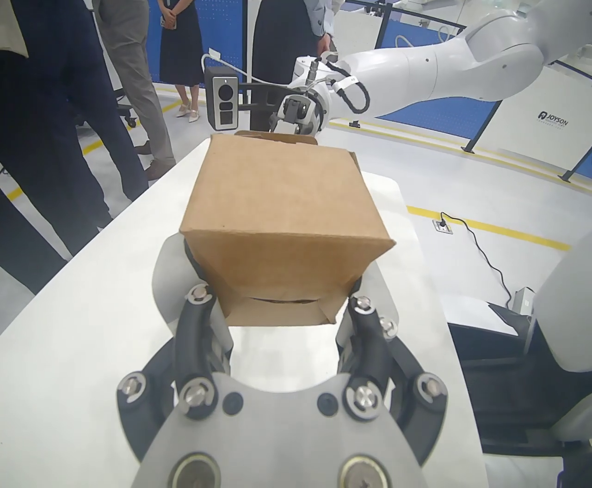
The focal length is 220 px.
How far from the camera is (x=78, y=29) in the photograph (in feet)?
2.298

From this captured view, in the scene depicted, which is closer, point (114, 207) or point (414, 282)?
point (414, 282)

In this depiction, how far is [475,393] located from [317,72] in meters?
0.826

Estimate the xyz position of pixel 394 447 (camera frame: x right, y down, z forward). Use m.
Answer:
(0.026, 0.046, 0.048)

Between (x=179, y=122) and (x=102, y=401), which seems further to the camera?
(x=179, y=122)

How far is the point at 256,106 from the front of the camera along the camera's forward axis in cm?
31.3

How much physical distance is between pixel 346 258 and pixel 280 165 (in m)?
0.051

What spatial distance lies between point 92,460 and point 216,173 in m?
0.285

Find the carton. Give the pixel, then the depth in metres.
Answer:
[283,207], 0.085 metres

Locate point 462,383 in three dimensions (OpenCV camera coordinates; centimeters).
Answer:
(24.4, 18.4, 28.2)

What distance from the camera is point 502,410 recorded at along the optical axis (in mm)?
492

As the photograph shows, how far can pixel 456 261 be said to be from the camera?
134.3 centimetres

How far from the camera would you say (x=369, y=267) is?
110 millimetres

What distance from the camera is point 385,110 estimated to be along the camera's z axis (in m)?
0.345

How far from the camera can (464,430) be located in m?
0.243

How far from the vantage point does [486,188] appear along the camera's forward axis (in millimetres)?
2028

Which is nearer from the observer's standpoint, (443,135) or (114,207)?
(114,207)

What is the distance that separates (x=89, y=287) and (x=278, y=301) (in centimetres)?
32.6
